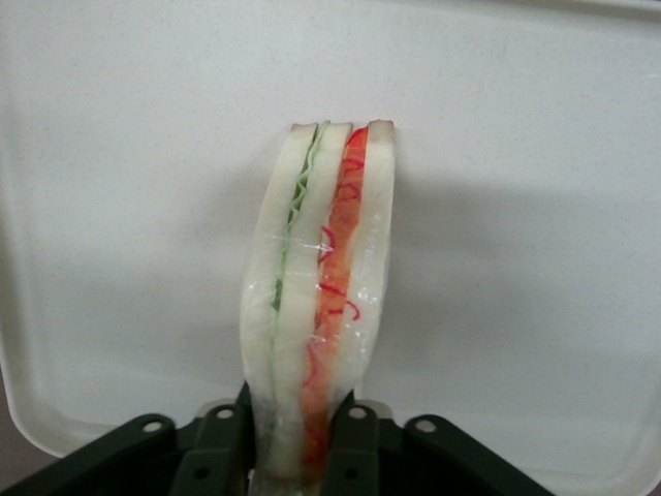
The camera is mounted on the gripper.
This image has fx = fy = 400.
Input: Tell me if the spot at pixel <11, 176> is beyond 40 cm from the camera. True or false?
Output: False.
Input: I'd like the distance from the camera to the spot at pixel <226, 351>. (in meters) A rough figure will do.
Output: About 0.22 m.
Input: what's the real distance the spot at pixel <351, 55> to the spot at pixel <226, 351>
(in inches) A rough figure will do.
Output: About 6 in.
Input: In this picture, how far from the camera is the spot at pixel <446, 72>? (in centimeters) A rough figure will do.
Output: About 17 cm.
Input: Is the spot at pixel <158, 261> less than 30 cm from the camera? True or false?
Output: True.
